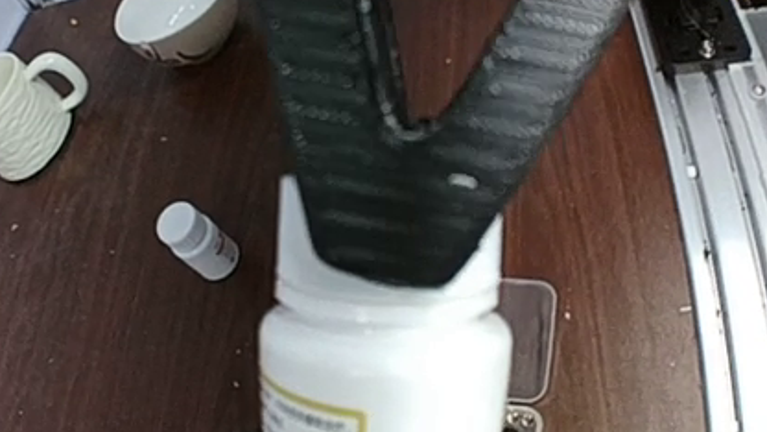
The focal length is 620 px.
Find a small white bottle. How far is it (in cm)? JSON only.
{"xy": [185, 229], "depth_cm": 37.0}
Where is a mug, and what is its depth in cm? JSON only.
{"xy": [10, 115], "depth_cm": 49.0}
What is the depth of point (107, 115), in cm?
55.1
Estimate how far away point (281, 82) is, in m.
0.059
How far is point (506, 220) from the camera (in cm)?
37.5
